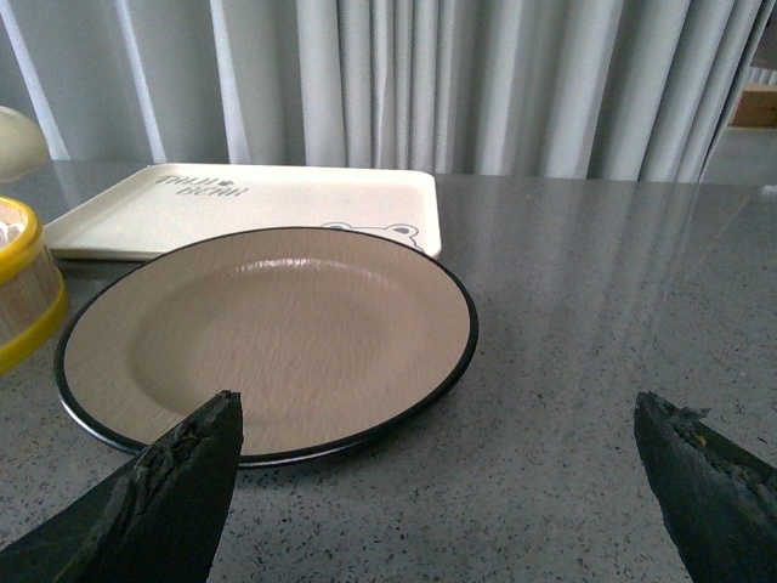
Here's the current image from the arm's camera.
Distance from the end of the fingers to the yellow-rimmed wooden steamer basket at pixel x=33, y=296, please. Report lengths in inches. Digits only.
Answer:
13
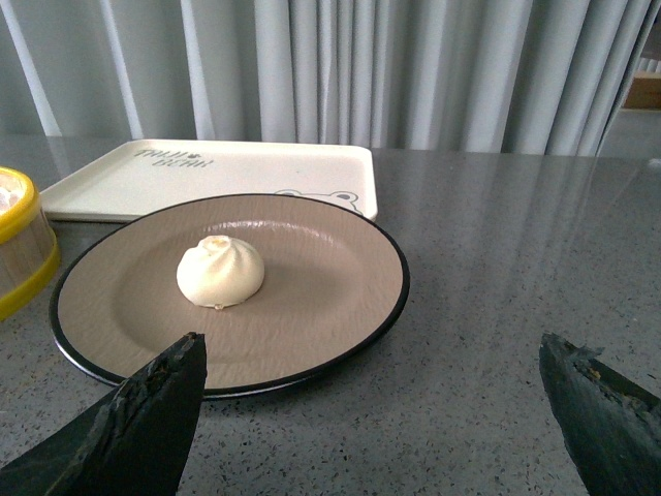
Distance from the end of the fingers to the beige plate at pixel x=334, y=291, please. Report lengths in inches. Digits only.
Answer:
7
